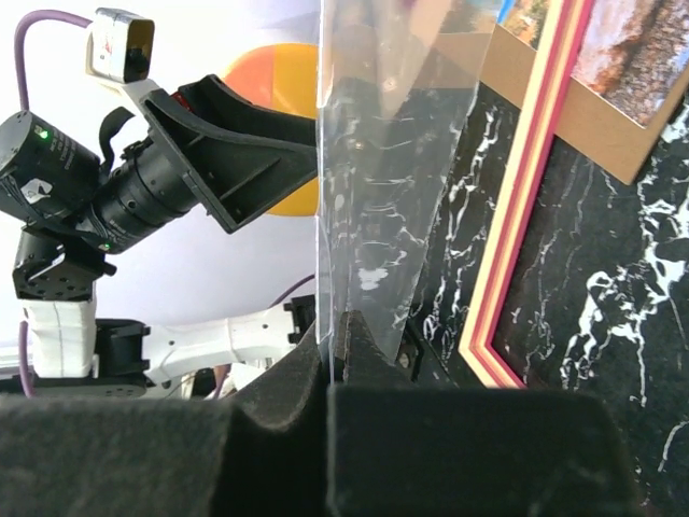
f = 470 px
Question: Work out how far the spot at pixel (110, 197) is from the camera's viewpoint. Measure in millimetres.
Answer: around 357 millimetres

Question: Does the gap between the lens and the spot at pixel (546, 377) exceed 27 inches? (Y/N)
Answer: N

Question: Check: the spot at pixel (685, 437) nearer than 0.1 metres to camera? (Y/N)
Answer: N

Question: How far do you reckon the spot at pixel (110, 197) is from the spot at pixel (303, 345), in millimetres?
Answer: around 307 millimetres

